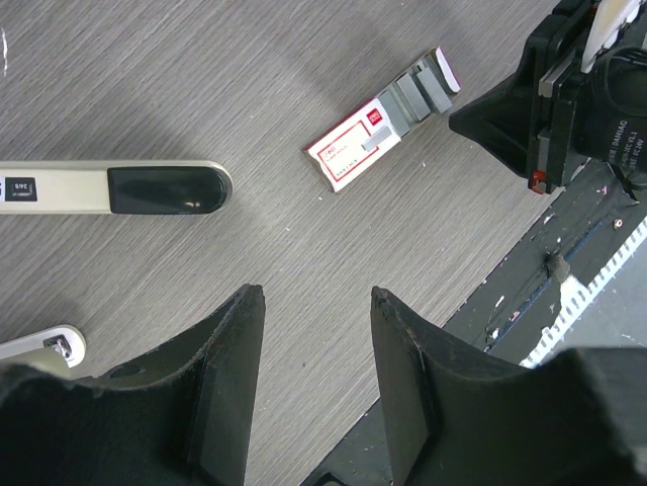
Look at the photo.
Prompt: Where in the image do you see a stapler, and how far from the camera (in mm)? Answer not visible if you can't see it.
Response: 112,188, 216 mm

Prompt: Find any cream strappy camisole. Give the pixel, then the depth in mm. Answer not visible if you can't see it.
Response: not visible

